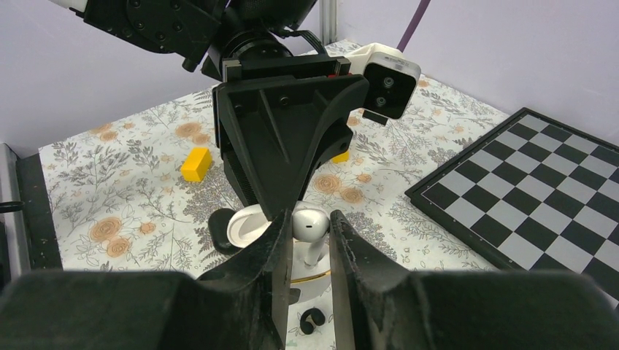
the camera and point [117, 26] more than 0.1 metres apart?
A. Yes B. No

A.

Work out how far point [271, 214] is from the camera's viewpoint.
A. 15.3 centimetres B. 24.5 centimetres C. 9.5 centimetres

A.

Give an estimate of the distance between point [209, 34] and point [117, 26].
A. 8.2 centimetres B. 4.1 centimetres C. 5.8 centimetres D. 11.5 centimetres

C.

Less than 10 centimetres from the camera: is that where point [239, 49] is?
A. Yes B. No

B.

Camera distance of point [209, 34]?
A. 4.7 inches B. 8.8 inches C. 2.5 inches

B.

